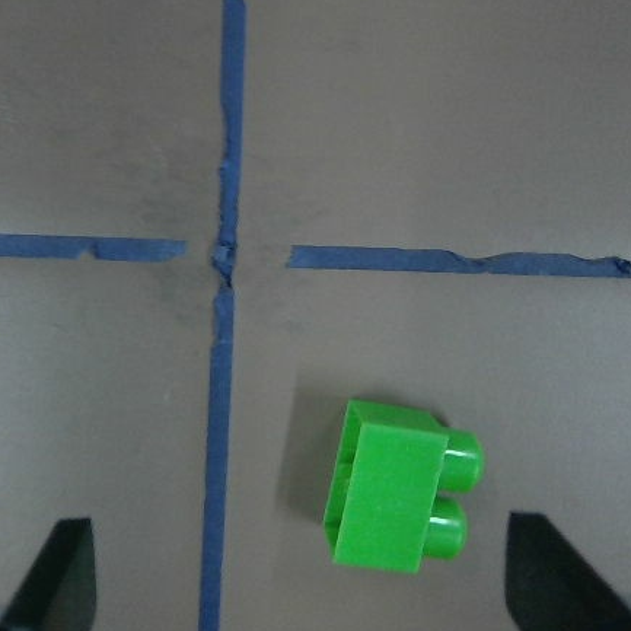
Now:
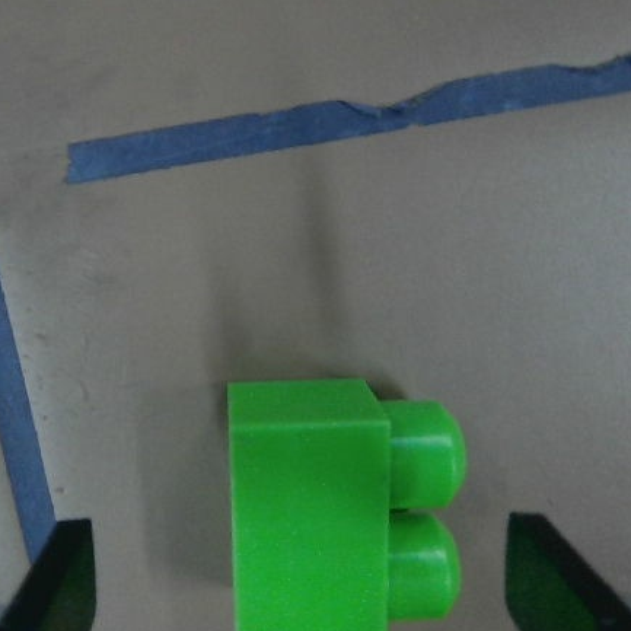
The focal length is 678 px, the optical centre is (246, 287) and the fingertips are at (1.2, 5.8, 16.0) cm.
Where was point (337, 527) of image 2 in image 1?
[406, 493]
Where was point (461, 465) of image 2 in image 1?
[480, 472]
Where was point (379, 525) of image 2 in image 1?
[429, 498]
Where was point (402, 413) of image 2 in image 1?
[452, 435]
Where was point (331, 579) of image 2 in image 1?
[397, 523]
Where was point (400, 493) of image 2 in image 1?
[442, 481]
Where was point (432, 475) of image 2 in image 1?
[462, 474]
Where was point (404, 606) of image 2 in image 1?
[431, 549]
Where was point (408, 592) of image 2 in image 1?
[434, 541]
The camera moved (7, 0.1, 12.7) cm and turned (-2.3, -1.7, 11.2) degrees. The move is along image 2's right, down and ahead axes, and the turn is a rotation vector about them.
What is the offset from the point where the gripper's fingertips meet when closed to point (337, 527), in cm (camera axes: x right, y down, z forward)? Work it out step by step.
Same point in image 1: (406, 493)
Lens distortion: small
Without the rotation = (406, 493) rotated by (2.3, 1.7, -11.2) degrees = (460, 429)
Shift in x = 460 - 337 = 123 px
Pixels from centre = 460 - 246 = 214 px
Depth = (focal length * move right - pixels from centre * move ahead) / shift = (678 * 7 - 214 * 12.7) / 123 = (4746 - 2717.8) / 123 = 2028.2 / 123 = 16.5 cm
Right of the camera = (x - centre x) * depth / focal length = (337 - 246) * 16.5 / 678 = 2.2 cm
Down from the camera = (y - centre y) * depth / focal length = (527 - 287) * 16.5 / 678 = 5.8 cm
Offset = (right, down, depth) - fingertips = (2.2, 5.8, 16.5) - (1.2, 5.8, 16.0) = (1.0, 0.0, 0.5) cm
Would closing now pinch that exact spot? yes
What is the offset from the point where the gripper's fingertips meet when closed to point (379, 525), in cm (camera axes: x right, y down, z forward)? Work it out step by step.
Same point in image 1: (429, 498)
Lens distortion: small
Without the rotation = (429, 498) rotated by (2.3, 1.7, -11.2) degrees = (484, 429)
Shift in x = 484 - 379 = 105 px
Pixels from centre = 484 - 246 = 238 px
Depth = (focal length * move right - pixels from centre * move ahead) / shift = (678 * 7 - 238 * 12.7) / 105 = (4746 - 3022.6) / 105 = 1723.4 / 105 = 16.4 cm
Right of the camera = (x - centre x) * depth / focal length = (379 - 246) * 16.4 / 678 = 3.2 cm
Down from the camera = (y - centre y) * depth / focal length = (525 - 287) * 16.4 / 678 = 5.8 cm
Offset = (right, down, depth) - fingertips = (3.2, 5.8, 16.4) - (1.2, 5.8, 16.0) = (2.0, 0.0, 0.4) cm
Would closing now pinch that exact spot? maybe
